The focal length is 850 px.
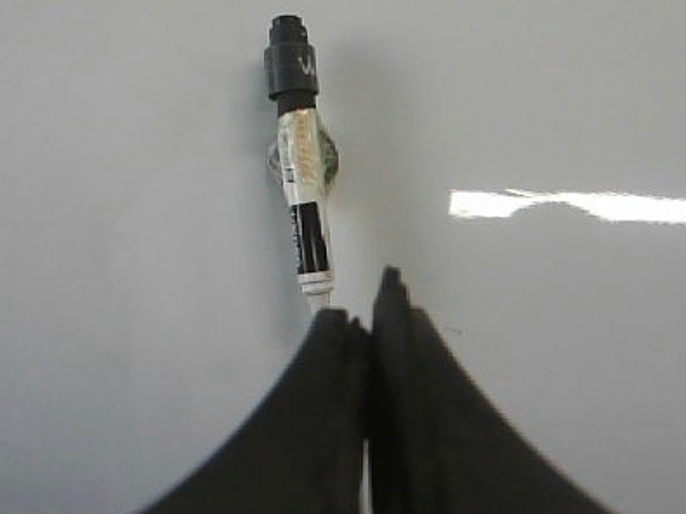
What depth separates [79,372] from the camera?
1.227ft

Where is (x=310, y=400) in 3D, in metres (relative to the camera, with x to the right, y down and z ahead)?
(-0.004, 0.016, 0.096)

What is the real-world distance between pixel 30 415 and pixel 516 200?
226 millimetres

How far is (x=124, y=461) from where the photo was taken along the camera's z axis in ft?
1.22

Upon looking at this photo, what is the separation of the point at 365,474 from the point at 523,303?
27.5 centimetres

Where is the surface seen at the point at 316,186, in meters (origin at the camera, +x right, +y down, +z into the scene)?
(-0.011, -0.029, 0.349)

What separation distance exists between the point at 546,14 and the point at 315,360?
0.30 metres

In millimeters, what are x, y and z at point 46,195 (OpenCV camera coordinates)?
(-130, -27, 378)

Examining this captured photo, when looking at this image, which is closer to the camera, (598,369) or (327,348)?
(327,348)

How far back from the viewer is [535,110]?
1.213ft

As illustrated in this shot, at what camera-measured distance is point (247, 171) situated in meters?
0.38

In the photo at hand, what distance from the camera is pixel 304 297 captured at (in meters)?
0.37

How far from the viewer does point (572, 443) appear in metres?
0.36

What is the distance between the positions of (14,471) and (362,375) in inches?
12.12

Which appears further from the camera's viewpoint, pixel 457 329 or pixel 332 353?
pixel 457 329

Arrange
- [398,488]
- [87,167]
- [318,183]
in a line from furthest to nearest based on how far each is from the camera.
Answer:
1. [87,167]
2. [318,183]
3. [398,488]

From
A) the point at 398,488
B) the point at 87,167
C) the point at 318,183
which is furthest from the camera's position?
the point at 87,167

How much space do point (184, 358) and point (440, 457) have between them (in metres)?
0.30

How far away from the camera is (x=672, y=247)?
0.36m

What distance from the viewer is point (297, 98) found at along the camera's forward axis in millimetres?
348

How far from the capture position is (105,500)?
14.64 inches

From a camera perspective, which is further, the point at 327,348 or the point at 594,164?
the point at 594,164

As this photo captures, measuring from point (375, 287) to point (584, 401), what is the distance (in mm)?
100
